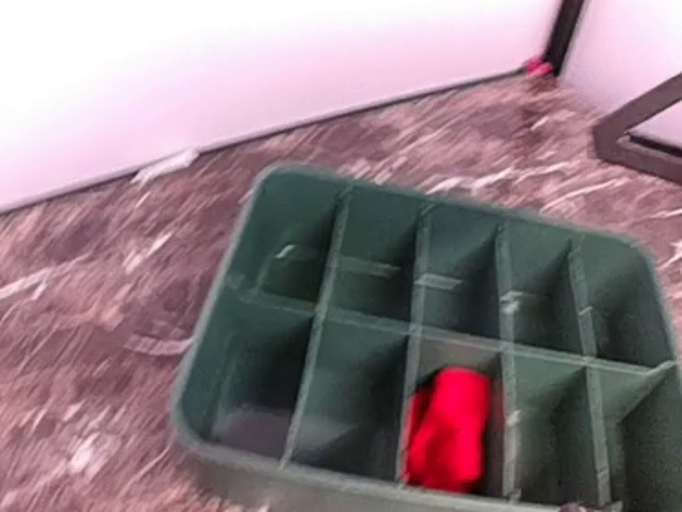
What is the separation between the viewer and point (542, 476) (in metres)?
0.39

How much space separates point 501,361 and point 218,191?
295 millimetres

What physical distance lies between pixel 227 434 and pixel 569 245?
0.28 m

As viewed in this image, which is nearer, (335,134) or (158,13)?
(158,13)

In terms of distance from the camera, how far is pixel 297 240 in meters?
0.49

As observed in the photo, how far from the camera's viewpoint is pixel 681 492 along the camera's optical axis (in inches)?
12.63

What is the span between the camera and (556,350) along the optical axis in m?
0.45

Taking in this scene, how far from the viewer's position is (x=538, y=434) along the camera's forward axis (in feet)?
1.36

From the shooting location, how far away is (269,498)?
1.075 feet

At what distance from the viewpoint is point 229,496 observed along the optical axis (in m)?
0.34

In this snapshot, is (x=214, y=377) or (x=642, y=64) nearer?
(x=214, y=377)

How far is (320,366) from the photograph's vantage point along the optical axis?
1.362 ft

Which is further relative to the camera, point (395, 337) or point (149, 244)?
point (149, 244)

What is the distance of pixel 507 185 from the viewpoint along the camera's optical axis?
2.020ft

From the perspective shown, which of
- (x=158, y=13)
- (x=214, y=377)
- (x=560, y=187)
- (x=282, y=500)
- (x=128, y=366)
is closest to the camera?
(x=282, y=500)

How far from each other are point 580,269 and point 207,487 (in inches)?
12.63

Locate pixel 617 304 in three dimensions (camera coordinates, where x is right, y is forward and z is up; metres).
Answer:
(0.222, 0.473, -0.040)

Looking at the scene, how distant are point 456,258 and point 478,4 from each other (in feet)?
1.28

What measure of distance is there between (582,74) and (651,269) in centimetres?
54.0

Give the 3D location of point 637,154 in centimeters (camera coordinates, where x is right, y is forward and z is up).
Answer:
(12.9, 25.1, 4.3)

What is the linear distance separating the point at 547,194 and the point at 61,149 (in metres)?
0.47

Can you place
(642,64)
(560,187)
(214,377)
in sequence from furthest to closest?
(642,64)
(560,187)
(214,377)

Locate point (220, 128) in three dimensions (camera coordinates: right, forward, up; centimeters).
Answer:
(-11.9, 60.5, 12.6)
